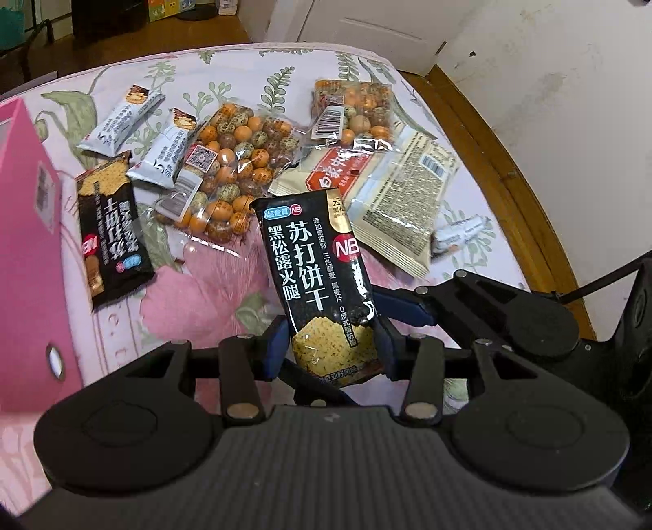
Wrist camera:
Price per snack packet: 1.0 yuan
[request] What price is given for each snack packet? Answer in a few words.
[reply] 1.0 yuan
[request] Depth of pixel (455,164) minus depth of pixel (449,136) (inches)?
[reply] -40.0 inches.
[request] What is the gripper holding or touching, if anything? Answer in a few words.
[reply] A black snack packet
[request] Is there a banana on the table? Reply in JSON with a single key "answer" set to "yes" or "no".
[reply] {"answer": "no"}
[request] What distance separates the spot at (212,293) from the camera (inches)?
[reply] 8.4 inches.
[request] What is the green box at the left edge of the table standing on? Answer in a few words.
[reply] The box is pink, not green; it's on a floral cloth
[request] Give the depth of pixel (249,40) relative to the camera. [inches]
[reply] 44.1 inches.
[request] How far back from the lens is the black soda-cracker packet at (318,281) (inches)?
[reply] 6.5 inches.
